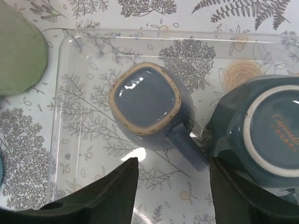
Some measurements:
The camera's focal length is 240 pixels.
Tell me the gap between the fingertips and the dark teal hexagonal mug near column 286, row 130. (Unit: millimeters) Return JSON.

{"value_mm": 68}

